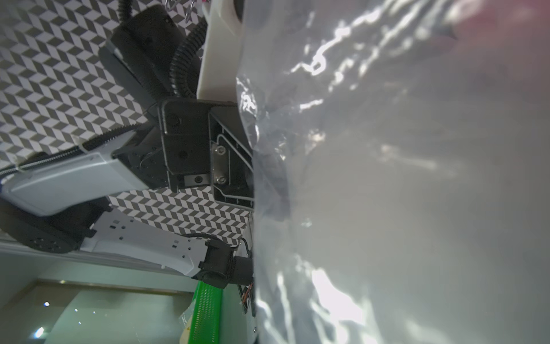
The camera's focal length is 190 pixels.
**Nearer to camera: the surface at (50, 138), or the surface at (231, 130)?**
The surface at (231, 130)

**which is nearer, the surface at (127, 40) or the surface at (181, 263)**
The surface at (127, 40)

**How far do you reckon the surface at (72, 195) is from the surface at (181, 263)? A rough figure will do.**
About 9 inches

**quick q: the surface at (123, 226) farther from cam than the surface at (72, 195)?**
Yes

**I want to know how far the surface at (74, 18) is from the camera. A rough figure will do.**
About 21 inches

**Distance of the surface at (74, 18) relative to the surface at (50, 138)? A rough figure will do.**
About 13 inches

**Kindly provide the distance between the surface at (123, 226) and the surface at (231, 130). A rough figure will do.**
About 16 inches

